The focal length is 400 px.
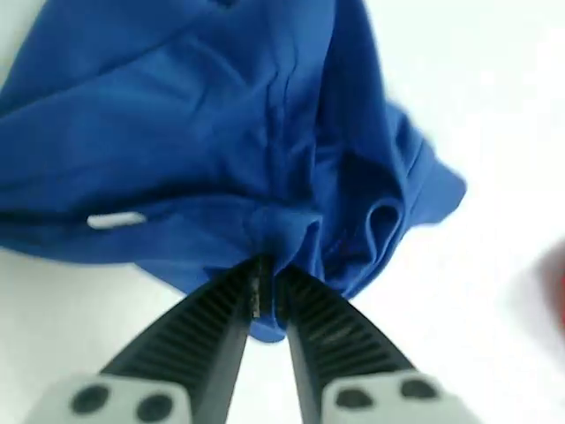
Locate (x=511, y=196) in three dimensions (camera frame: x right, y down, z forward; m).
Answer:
(0.098, -0.007, 0.178)

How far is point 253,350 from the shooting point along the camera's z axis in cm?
20.6

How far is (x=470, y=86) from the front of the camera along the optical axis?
0.536 ft

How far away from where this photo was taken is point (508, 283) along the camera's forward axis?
193mm

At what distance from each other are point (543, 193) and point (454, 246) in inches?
1.74

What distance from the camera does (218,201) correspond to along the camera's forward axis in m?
0.151

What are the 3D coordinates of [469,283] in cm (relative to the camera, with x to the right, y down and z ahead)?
(8.5, 3.4, 19.3)

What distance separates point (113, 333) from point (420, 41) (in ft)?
0.644

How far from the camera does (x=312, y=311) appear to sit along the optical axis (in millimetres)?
106

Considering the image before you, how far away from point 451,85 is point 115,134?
0.131 metres

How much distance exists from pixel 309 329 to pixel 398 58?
11.6 cm

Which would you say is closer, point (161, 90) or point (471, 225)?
point (161, 90)

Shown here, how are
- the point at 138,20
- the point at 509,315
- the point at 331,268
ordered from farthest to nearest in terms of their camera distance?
the point at 509,315 → the point at 331,268 → the point at 138,20

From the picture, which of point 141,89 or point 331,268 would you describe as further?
point 331,268

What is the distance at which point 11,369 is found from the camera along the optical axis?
0.210 m

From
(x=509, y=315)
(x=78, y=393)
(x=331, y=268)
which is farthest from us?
(x=509, y=315)

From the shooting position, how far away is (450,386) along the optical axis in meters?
0.213

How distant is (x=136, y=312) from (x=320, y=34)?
155mm

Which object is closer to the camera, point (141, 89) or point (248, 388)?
point (141, 89)

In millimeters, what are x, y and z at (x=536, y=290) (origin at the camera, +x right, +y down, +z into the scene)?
(118, 38, 194)

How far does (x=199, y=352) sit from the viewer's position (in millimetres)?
89

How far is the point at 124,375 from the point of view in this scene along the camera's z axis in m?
0.080

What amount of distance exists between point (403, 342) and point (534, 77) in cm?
13.5
